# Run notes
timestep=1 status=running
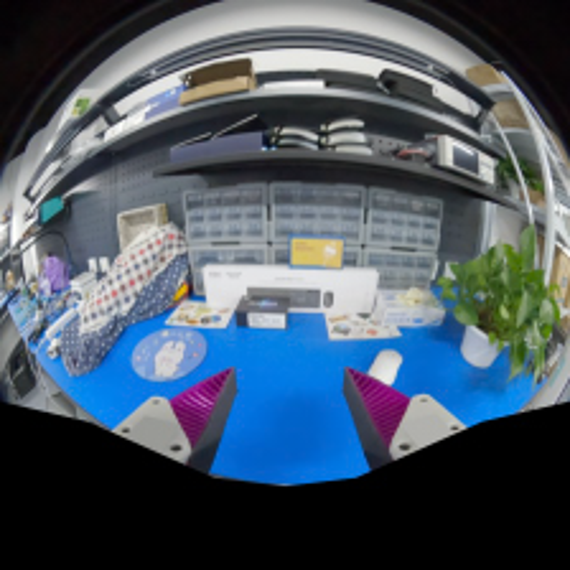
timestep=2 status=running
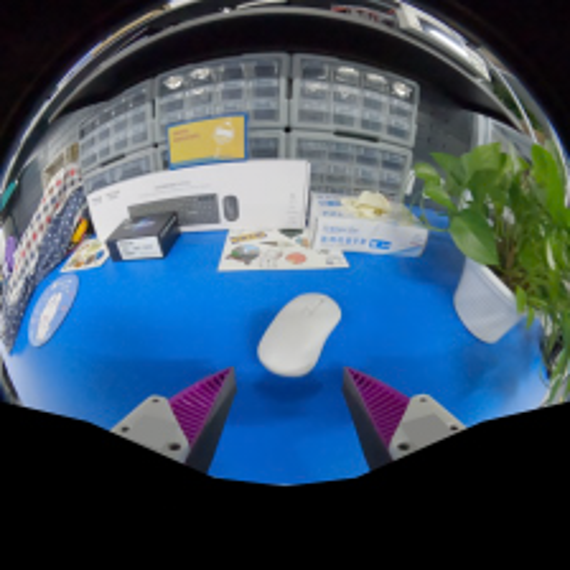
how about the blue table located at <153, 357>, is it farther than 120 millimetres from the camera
yes
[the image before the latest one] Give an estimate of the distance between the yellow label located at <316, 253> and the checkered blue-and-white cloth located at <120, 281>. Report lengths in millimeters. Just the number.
601
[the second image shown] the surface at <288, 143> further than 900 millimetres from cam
no
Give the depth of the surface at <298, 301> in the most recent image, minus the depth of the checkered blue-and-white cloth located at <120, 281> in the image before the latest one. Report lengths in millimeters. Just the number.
-285
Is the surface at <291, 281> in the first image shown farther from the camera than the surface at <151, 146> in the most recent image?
yes
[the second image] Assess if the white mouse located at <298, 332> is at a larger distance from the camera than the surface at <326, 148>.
no
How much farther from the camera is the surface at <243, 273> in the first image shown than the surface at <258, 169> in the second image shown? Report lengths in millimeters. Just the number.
296
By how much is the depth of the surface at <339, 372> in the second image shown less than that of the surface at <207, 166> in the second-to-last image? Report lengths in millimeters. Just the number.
306
